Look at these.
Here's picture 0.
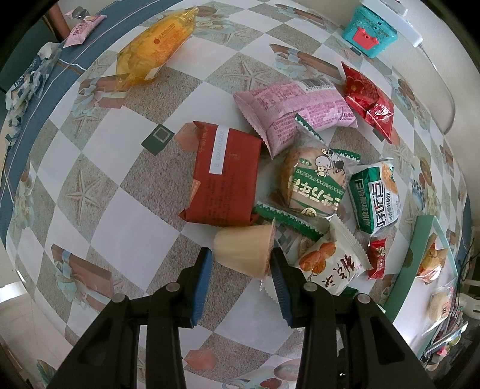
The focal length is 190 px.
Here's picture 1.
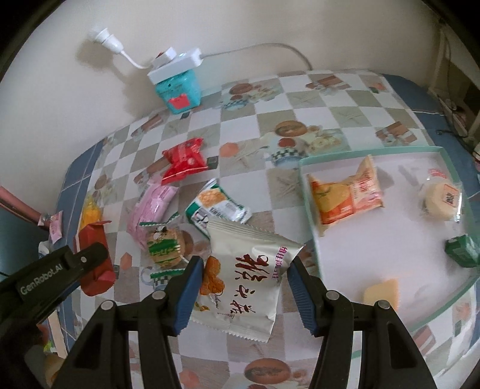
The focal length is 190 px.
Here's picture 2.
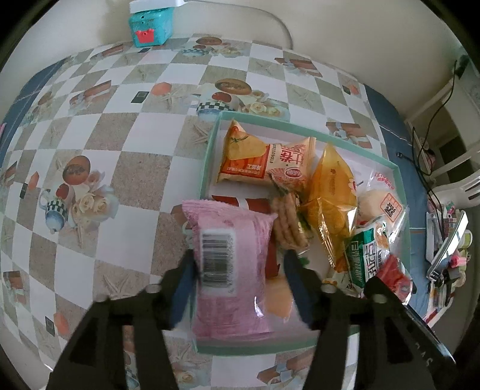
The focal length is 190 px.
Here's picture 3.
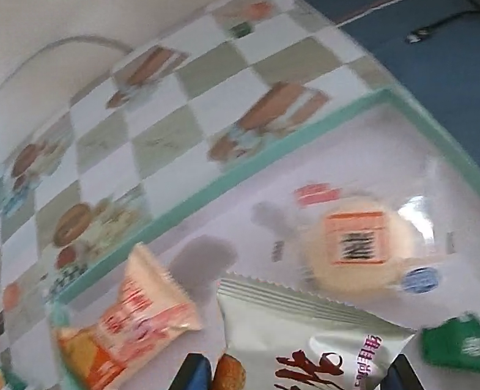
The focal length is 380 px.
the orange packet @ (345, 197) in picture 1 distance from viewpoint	0.17 m.
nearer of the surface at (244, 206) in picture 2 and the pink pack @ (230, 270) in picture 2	The pink pack @ (230, 270) in picture 2.
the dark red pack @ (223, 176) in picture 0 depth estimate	0.11 m.
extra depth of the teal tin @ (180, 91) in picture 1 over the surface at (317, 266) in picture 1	0.11 m.
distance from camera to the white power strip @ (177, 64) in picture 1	0.25 m.
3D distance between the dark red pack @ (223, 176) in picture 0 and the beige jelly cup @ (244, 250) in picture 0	0.05 m.
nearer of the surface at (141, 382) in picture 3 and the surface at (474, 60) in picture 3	The surface at (141, 382) in picture 3.
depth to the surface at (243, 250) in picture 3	0.25 m.
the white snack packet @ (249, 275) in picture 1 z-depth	0.11 m.
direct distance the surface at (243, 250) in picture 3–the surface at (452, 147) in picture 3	0.15 m.
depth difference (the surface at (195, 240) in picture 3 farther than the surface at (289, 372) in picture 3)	0.16 m.
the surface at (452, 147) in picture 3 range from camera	0.20 m.
